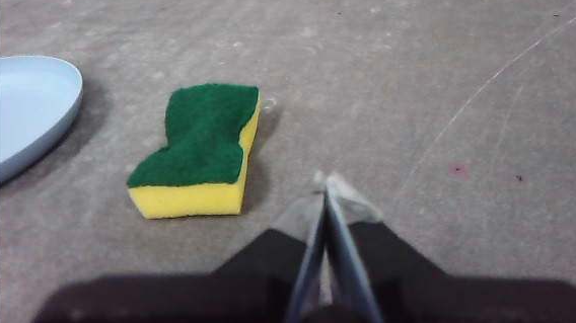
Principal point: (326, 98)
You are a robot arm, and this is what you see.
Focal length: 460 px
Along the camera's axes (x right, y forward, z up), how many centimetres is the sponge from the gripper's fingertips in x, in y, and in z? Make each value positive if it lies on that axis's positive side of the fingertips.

(-7.7, 13.6, -2.0)

